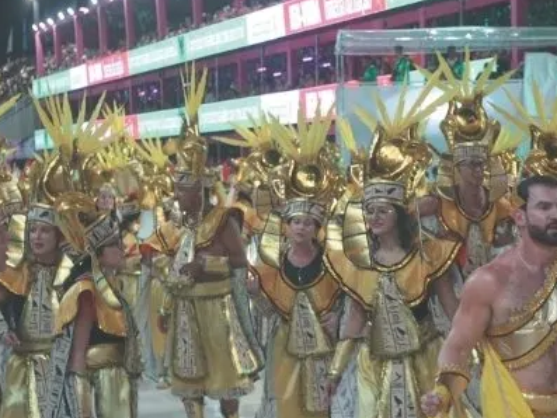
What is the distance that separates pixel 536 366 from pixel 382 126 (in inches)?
122

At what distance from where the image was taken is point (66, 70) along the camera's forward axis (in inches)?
2228

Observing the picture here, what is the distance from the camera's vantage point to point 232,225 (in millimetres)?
10194

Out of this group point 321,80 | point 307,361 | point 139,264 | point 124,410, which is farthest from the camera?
point 321,80

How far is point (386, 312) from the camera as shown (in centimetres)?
683

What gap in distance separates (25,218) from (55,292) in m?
0.53

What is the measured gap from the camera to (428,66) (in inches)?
896

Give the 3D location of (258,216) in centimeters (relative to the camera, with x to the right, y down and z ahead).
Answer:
(-16, 7, 1121)

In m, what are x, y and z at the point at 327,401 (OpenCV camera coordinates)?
(0.32, 1.25, 8.53)

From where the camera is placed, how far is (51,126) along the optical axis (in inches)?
286

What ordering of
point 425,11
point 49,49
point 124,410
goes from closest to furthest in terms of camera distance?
point 124,410 < point 425,11 < point 49,49

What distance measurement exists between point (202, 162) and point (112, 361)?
3.69 metres

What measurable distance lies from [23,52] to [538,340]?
6899 cm

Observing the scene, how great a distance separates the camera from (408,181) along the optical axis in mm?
8139

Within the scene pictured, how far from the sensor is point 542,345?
5.10 meters

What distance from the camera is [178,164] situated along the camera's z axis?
1029 cm

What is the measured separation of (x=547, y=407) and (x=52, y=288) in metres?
3.15

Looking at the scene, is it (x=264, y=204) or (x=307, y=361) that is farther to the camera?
(x=264, y=204)

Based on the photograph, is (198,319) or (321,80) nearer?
(198,319)

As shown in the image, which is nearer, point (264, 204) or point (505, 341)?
point (505, 341)

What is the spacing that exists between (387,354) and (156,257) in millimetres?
6444

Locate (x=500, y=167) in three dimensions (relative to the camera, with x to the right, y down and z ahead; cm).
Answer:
(157, -30, 925)

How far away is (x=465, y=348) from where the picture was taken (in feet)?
16.7
